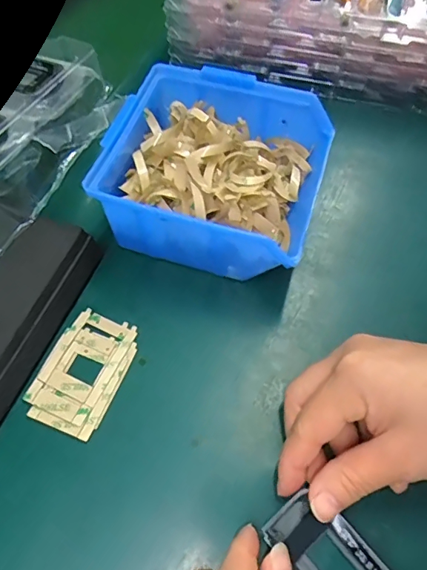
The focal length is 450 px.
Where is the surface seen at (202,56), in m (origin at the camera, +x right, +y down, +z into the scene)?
(-0.010, -0.193, 0.379)

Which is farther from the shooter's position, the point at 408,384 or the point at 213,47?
the point at 213,47

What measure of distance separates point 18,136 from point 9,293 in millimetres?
111

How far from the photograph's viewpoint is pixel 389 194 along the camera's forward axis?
341mm

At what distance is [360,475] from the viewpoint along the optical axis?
0.209 metres

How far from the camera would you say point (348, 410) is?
0.206 meters

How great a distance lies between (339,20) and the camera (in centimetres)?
34.2

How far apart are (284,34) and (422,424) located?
0.981 feet

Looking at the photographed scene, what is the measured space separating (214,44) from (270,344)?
0.821 feet

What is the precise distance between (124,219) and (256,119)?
0.122 meters

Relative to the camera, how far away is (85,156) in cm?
32.0

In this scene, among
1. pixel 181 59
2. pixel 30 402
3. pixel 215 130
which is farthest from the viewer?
pixel 181 59

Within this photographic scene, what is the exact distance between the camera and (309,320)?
0.948 ft

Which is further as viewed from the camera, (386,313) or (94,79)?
(94,79)

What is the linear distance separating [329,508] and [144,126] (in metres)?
0.247

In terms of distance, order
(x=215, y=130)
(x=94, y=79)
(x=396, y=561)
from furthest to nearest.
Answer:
(x=94, y=79)
(x=215, y=130)
(x=396, y=561)

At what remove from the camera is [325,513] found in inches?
8.37

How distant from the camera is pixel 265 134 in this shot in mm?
324

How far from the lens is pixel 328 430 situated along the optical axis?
0.695ft

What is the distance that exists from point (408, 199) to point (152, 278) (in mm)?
202

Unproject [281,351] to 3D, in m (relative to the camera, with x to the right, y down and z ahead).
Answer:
(0.042, 0.041, 0.280)

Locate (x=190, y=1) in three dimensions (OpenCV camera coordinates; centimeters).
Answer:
(-1.8, -22.1, 35.2)

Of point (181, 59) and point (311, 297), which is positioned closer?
point (311, 297)
